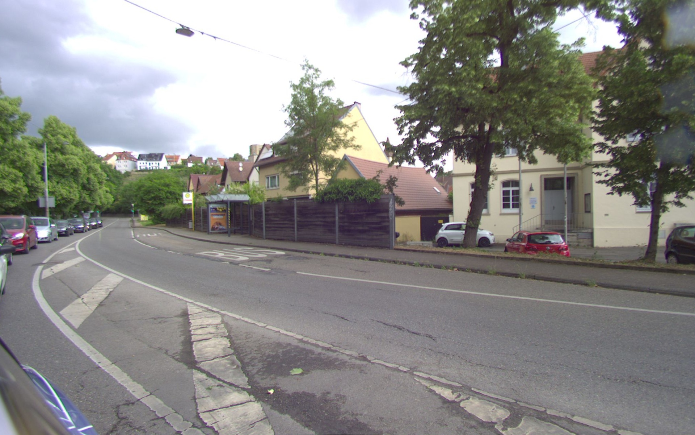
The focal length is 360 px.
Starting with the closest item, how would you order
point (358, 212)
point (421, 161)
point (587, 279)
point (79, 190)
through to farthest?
point (587, 279) → point (358, 212) → point (421, 161) → point (79, 190)

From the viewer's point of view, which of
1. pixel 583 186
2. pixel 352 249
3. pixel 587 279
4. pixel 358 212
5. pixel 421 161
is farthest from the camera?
pixel 583 186

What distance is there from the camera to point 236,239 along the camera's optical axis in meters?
20.9

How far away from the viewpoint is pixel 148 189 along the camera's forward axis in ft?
157

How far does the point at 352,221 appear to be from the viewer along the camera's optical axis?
15.1m

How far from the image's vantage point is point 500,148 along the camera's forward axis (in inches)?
650

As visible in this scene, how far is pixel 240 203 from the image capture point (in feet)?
81.7

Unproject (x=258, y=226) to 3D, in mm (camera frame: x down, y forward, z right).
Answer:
(578, 21305, -4903)

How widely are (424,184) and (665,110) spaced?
27.6m

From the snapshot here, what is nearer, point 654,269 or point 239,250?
point 654,269

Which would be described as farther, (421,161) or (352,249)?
(421,161)

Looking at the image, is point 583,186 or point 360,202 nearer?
point 360,202

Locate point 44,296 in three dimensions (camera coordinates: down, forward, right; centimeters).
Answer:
(147, 679, -560)

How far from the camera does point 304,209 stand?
17.5 m

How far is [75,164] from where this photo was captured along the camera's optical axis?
49.4 meters

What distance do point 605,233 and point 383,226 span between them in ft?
46.0

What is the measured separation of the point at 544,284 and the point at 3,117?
46264 millimetres

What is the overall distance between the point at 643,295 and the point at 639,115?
488 centimetres

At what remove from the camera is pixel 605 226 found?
64.8 feet

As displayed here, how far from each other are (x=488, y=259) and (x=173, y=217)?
39273mm

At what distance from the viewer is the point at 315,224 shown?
666 inches

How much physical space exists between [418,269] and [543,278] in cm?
294

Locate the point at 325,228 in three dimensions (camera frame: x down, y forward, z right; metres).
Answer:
(0.55, 16.35, -0.75)
